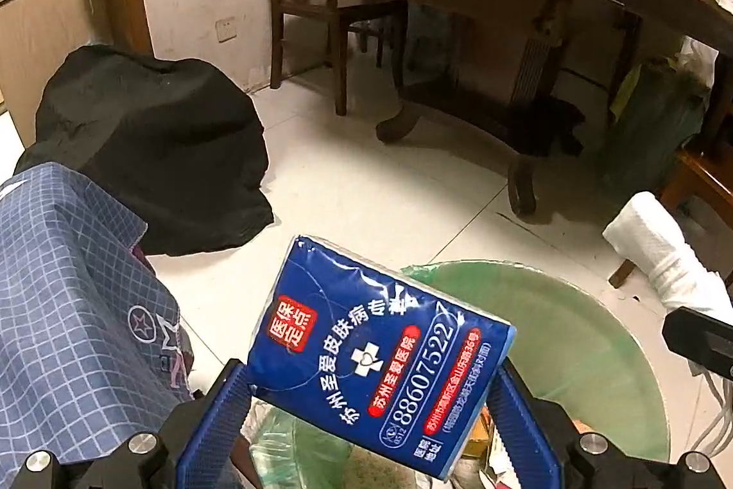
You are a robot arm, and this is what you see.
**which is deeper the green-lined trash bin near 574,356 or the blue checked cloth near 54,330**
the green-lined trash bin

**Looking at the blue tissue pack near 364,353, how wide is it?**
2.6 inches

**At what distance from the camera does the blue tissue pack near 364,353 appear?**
4.2 inches

